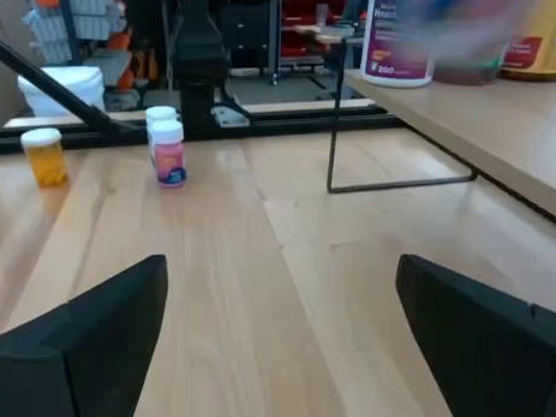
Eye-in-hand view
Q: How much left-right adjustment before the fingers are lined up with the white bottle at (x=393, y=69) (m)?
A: Probably 0.117 m right.
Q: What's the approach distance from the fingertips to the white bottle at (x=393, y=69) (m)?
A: 0.257 m or so.
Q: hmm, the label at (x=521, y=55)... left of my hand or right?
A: Pretty sure it's right.
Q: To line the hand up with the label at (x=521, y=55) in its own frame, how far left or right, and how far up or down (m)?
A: Shift 0.240 m right and 0.058 m up.
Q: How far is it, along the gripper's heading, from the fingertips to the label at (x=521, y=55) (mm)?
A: 277 mm ahead.
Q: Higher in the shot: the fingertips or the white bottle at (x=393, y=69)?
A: The white bottle at (x=393, y=69) is higher in the shot.
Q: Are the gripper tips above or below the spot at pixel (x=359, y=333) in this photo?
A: The gripper tips appear above the spot at pixel (x=359, y=333) in the photo.
